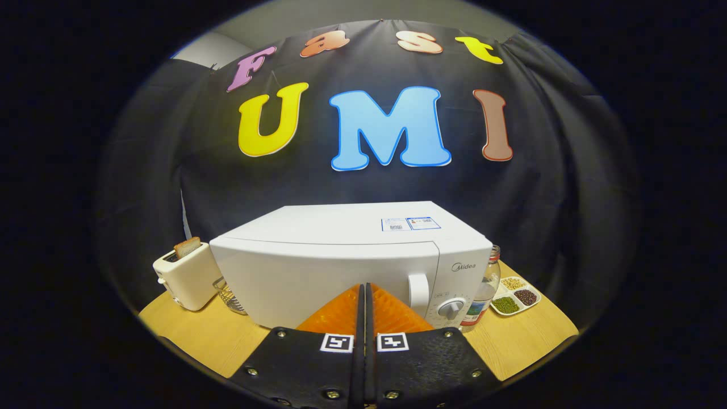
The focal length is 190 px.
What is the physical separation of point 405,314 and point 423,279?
0.094 m

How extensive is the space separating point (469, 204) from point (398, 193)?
0.756 feet

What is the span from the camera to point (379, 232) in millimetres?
239

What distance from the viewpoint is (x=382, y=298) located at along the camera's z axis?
115mm

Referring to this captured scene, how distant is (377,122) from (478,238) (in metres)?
0.458

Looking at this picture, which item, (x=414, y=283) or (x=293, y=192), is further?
(x=293, y=192)

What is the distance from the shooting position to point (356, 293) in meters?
0.126

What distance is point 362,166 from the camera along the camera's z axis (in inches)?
20.77

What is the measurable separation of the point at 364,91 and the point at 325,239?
539 millimetres

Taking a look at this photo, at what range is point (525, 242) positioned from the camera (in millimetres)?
505

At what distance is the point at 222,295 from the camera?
300mm

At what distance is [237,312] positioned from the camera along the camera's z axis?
11.88 inches

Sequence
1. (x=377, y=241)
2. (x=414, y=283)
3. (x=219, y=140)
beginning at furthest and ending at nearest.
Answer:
1. (x=219, y=140)
2. (x=377, y=241)
3. (x=414, y=283)

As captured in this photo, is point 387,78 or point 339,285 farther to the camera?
point 387,78

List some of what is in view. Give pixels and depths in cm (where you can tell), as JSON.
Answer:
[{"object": "cream toaster", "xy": [184, 278]}, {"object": "glass jar", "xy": [488, 284]}, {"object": "wooden table", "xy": [528, 341]}, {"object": "white microwave", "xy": [341, 267], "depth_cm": 18.3}, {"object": "wire basket", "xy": [230, 295]}, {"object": "round dial", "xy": [451, 309], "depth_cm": 20.1}]

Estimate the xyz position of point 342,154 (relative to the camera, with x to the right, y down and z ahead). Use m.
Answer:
(-0.079, -0.196, 0.524)

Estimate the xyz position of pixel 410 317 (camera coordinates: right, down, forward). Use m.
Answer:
(0.024, 0.070, 0.089)

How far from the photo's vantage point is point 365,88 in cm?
46.8
